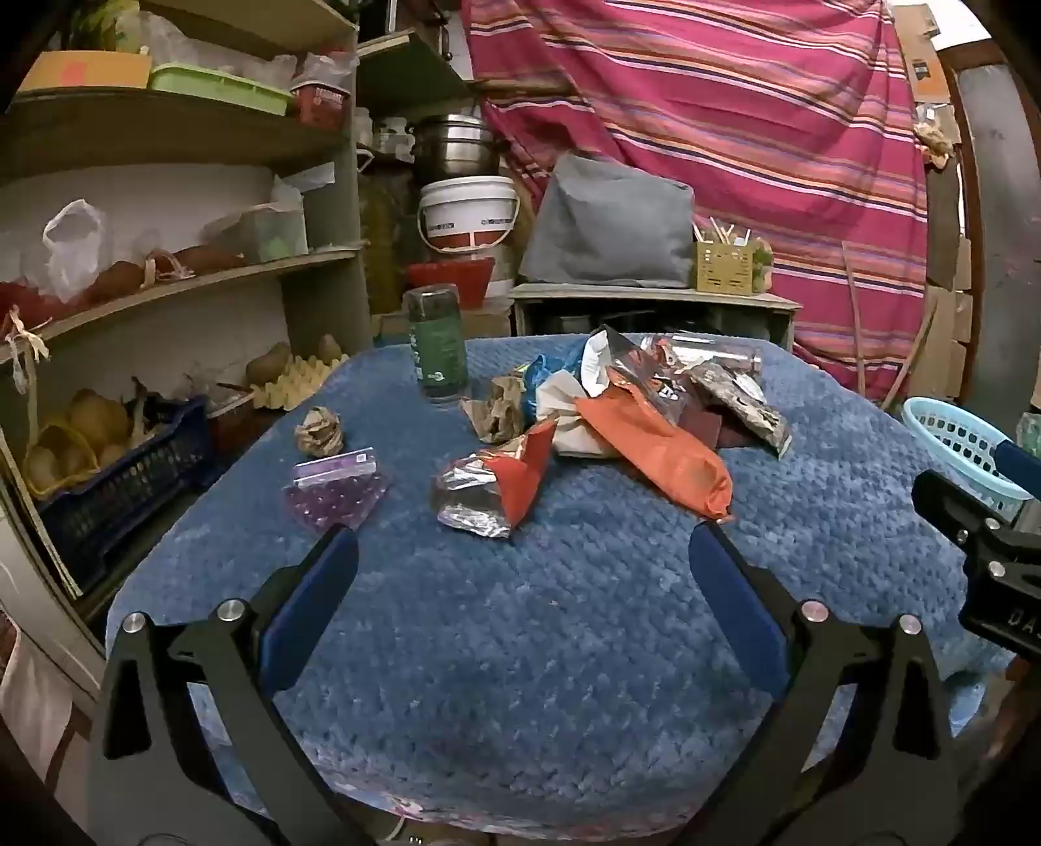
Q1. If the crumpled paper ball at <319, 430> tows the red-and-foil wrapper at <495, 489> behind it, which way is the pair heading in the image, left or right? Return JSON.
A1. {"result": "left"}

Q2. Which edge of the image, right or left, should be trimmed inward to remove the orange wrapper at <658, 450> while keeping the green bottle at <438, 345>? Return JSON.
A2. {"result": "right"}

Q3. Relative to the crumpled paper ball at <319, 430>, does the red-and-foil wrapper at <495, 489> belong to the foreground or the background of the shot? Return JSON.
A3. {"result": "the foreground"}

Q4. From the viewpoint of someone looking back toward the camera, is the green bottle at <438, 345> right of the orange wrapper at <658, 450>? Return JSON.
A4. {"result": "yes"}

